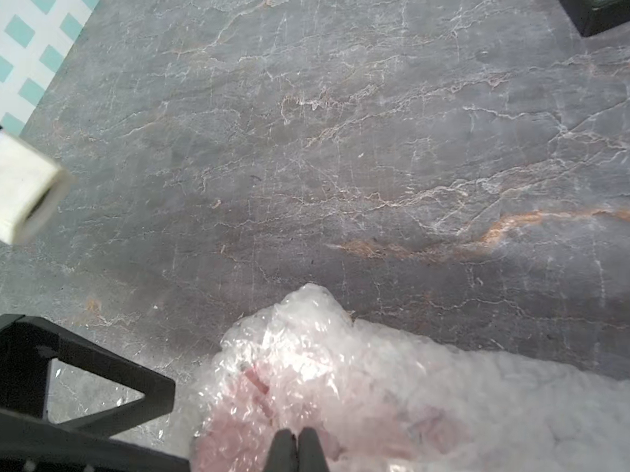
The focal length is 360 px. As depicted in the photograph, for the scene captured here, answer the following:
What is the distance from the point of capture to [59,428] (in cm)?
9.5

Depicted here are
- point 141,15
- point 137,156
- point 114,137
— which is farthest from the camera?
point 141,15

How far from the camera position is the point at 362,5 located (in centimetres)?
31.4

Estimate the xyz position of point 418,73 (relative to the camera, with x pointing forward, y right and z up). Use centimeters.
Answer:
(26.6, 7.3, 10.8)

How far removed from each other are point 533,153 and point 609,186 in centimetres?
3.9

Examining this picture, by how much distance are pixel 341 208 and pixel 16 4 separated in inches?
23.86

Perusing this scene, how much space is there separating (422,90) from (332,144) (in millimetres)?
71

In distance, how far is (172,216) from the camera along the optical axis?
306 mm

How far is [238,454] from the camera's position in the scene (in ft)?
0.654

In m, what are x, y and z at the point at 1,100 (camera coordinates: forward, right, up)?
(0.518, -0.468, 0.188)

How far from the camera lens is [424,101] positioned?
25.5 centimetres

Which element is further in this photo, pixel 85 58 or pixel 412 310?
pixel 85 58

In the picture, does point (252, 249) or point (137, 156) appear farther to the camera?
point (137, 156)

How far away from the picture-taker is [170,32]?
42.2 centimetres

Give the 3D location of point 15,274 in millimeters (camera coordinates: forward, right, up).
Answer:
(360, -318, -39)

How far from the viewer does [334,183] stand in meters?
0.258

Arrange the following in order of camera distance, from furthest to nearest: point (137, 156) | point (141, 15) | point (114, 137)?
point (141, 15) > point (114, 137) > point (137, 156)

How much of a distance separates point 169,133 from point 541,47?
0.308 metres

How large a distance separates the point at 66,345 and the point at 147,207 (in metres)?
0.185

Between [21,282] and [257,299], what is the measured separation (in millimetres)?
284

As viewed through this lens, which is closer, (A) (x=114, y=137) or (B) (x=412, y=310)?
(B) (x=412, y=310)

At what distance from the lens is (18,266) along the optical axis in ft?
1.193

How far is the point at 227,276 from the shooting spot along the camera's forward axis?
26.1 centimetres
